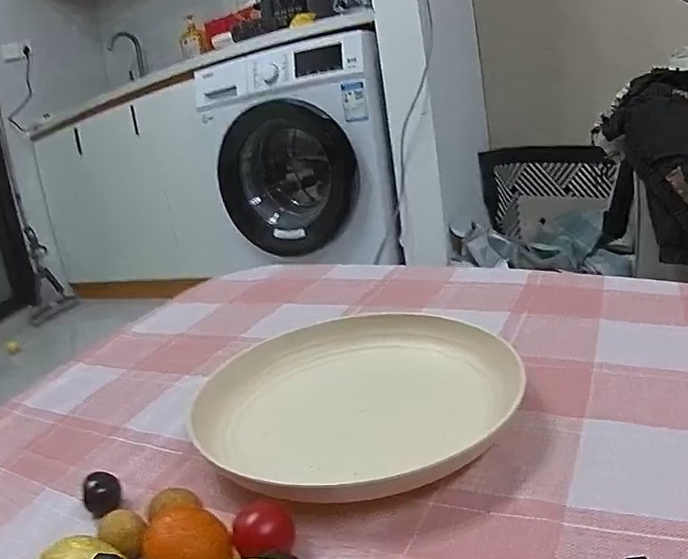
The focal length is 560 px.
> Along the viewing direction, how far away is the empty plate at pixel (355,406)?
About 0.34 metres.
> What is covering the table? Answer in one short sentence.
The table is covered with a pink and white checked cloth.
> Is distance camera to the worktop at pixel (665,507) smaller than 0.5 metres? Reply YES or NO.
YES
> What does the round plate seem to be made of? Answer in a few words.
Probably smooth, cream-coloured plastic
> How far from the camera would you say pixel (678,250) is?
It's about 0.99 metres away.
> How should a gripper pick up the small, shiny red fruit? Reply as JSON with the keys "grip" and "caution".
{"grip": "close gently around its sides", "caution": "use light force so it isn't squashed, and avoid knocking the fruit next to it"}
